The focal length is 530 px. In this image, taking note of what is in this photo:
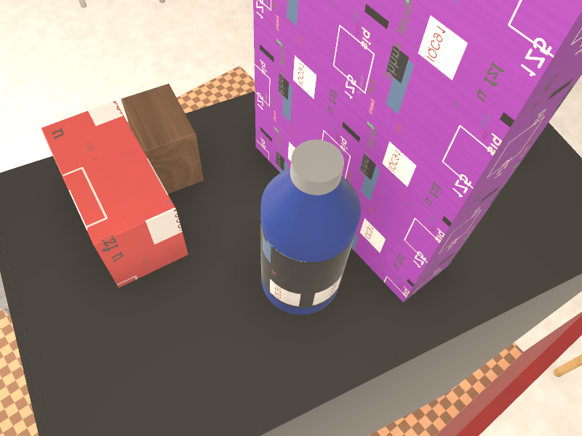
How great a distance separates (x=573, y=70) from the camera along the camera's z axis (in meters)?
0.246

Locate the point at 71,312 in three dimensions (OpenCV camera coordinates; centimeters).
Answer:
(-17.1, 7.4, 41.5)

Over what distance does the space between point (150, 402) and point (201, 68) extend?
7.309ft

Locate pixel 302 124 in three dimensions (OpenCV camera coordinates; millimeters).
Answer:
(9, -71, 405)

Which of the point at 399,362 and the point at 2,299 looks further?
the point at 2,299

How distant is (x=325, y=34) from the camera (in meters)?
0.320

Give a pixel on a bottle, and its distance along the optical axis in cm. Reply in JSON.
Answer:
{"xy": [307, 229], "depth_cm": 31.9}

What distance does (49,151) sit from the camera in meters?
2.157

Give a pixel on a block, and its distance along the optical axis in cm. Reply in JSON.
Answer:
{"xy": [165, 136], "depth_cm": 42.2}

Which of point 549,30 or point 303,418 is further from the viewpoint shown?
point 303,418

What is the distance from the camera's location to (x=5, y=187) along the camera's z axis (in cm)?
47.0

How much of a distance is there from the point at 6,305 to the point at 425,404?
2.650ft

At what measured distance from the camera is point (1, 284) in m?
0.976

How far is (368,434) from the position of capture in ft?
3.139

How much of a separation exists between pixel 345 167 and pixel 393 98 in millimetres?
94

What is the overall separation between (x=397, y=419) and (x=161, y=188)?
2.524 feet

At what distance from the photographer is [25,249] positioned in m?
0.440

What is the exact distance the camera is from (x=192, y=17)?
2.605 m

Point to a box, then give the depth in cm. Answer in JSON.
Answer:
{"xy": [116, 192], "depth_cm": 38.4}

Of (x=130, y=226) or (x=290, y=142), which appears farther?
(x=290, y=142)
